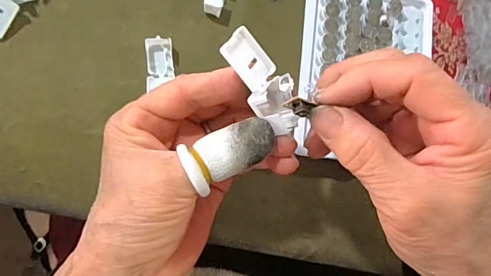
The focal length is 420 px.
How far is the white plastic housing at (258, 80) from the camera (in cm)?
20.6
